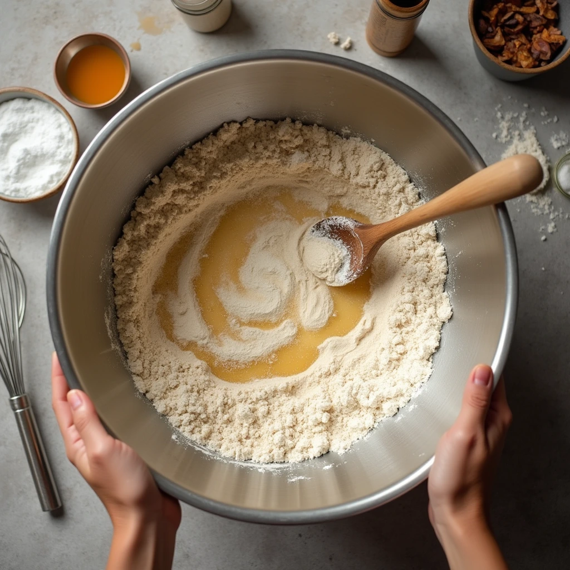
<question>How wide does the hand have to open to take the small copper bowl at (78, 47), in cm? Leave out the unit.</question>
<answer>7.4</answer>
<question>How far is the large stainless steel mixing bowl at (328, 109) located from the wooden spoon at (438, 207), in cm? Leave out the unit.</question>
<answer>15.5</answer>
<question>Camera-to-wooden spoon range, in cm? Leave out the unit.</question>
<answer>55.3</answer>
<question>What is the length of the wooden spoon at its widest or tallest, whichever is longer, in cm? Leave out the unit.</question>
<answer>18.6</answer>
